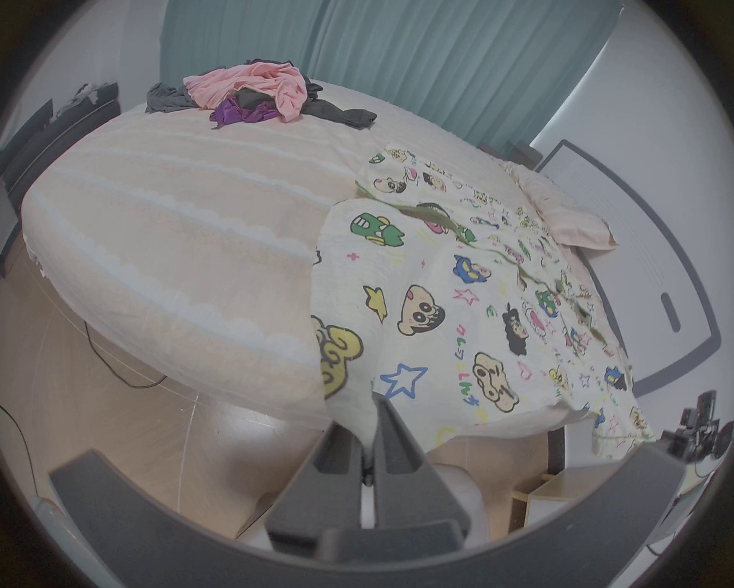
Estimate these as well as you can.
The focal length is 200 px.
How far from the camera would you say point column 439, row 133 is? Maybe 73.6cm.
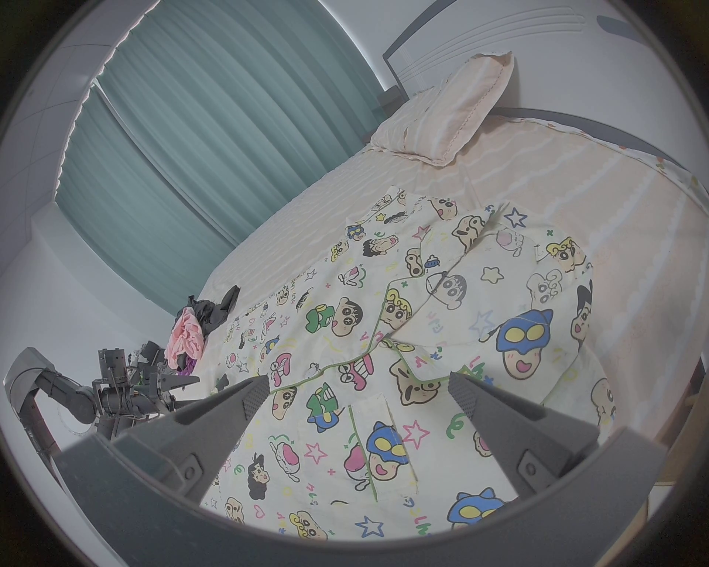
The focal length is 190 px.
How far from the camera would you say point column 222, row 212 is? Maybe 136.7cm.
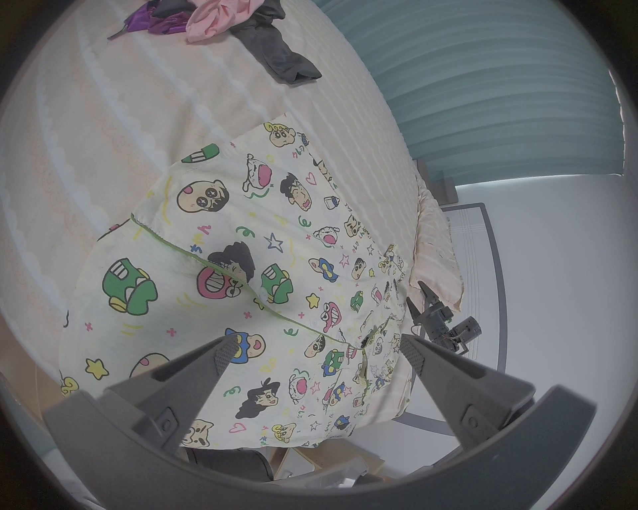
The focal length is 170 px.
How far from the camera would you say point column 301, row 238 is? Maybe 23.0cm.
